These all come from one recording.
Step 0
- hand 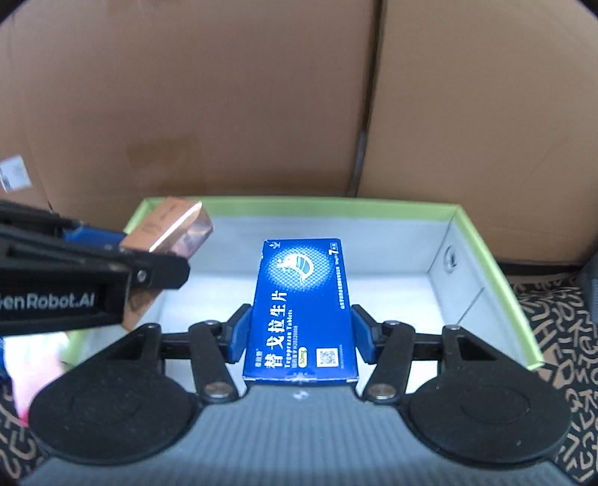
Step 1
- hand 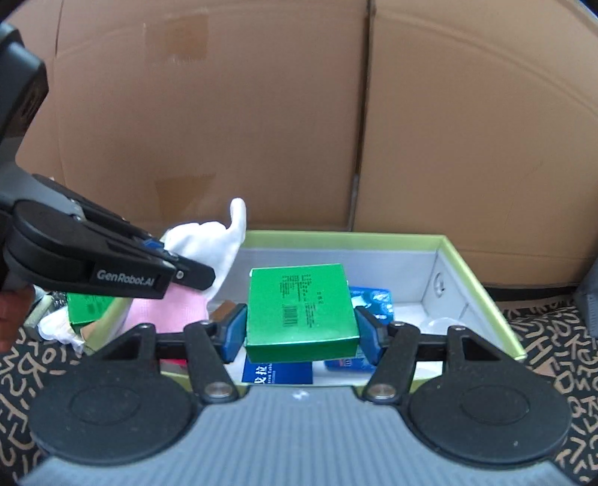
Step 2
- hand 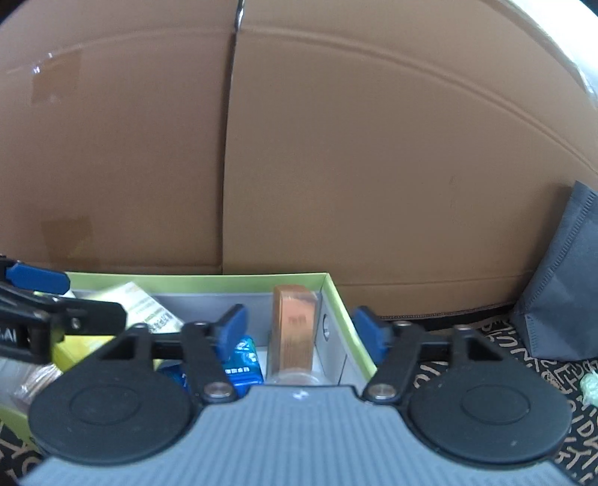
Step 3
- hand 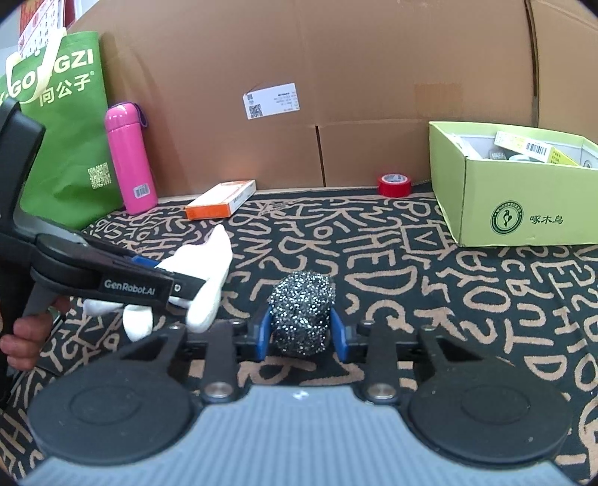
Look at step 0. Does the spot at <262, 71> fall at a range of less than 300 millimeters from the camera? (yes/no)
Yes

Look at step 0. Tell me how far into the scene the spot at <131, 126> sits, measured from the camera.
Close to 159 millimeters.

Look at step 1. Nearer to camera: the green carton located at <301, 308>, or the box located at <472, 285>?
The closer one is the green carton.

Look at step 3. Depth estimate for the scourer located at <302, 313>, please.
Looks like 125 millimeters.

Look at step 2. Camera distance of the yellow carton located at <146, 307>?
Around 188 millimeters.

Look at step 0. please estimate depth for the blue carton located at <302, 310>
I'd say 118 millimeters.

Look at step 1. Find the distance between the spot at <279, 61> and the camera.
The camera is 189 millimeters from the spot at <279, 61>.

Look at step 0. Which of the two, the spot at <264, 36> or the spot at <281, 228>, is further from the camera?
I think the spot at <281, 228>.

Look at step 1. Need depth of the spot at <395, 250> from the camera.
Somewhere near 244 millimeters.

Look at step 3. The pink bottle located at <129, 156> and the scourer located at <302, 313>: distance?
Looks like 424 millimeters.

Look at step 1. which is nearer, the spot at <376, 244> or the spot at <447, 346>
The spot at <447, 346> is in front.

